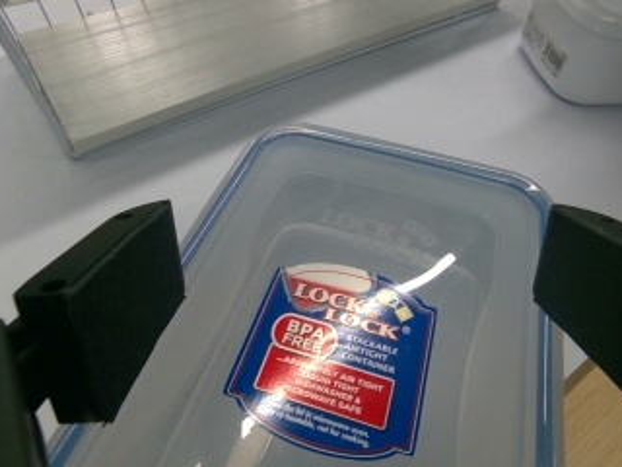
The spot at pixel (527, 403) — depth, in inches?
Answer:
7.0
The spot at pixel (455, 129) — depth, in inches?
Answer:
11.3
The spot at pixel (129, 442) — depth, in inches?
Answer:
6.6
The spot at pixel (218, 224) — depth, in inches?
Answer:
9.3
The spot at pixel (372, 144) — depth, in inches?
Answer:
10.9
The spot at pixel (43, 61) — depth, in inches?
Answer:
12.2
